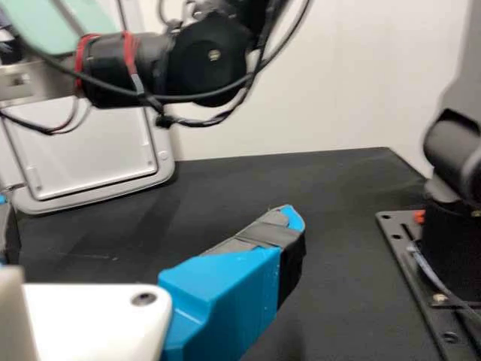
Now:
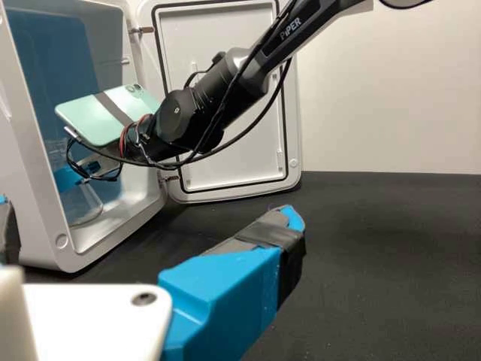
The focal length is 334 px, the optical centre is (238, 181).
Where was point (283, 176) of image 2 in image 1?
[154, 170]
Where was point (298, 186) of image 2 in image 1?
[173, 179]
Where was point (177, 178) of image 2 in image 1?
[24, 185]
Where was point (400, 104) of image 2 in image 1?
[265, 88]
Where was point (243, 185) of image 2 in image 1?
[108, 185]
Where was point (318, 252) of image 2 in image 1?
[174, 252]
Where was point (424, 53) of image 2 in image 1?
[279, 36]
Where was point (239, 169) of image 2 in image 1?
[101, 168]
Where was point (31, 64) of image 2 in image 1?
out of view
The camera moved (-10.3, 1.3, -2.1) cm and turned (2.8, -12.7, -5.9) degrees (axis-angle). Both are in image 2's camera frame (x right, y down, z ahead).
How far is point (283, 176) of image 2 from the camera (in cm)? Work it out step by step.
In image 1: (154, 170)
Lens distortion: small
Corrected for the turn = (154, 170) rotated by (-2.8, 12.7, 5.9) degrees = (230, 182)
Parallax in x = 230 - 283 = -53 px
Pixels from centre = 230 - 238 = -8 px
Depth = (focal length × move right - pixels from centre × move ahead) / parallax = (334 × (-10.3) - (-8) × (-2.1)) / (-53) = (-3440.2 - 16.8) / (-53) = -3457 / (-53) = 65.2 cm
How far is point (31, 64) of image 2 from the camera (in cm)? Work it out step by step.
In image 1: out of view, so can't triangulate
Depth by eye ≈ 54.2 cm
